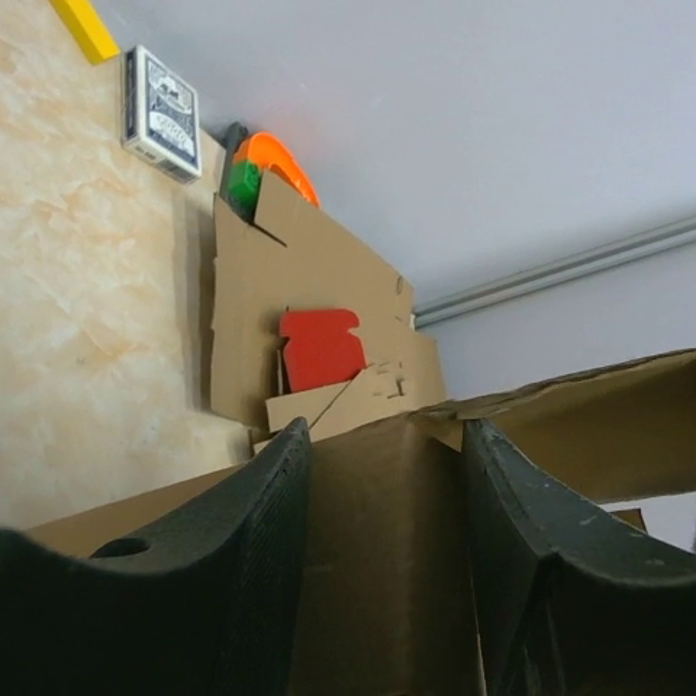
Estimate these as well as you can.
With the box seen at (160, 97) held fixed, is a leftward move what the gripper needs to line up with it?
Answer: yes
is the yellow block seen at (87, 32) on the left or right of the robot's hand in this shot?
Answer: left
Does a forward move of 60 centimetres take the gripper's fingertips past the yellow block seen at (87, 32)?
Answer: yes
